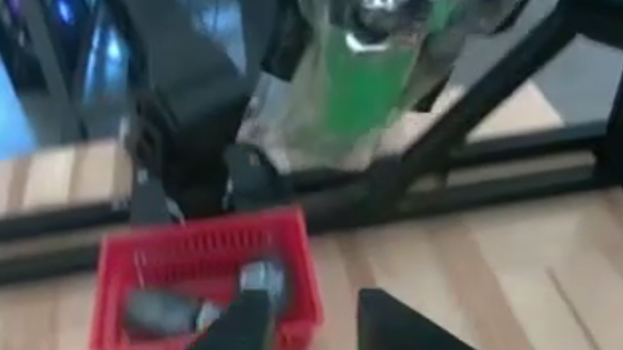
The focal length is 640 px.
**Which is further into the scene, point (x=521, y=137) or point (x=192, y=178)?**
point (x=521, y=137)

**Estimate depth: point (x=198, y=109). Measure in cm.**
43.9

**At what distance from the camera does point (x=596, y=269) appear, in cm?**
50.3

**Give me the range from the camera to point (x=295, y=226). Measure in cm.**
47.7

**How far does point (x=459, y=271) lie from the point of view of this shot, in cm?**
51.0

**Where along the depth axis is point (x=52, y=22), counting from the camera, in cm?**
178.0

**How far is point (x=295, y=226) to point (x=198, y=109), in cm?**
11.2

